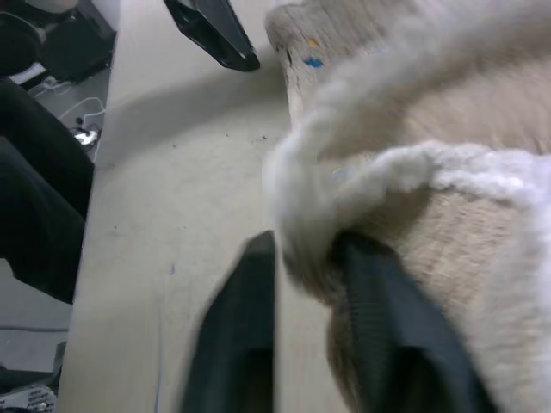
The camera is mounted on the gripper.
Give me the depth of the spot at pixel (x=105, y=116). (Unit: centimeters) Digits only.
28.0
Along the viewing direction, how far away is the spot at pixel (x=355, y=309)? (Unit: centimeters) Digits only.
6.7
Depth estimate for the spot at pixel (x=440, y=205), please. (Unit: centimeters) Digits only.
8.7
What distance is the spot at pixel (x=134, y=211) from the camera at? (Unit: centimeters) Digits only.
20.7
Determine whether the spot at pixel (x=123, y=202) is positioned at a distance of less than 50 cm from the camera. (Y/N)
Y
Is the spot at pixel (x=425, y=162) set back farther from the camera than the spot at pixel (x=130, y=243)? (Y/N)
N
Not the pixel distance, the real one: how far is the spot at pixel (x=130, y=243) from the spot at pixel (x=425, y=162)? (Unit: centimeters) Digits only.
16.4
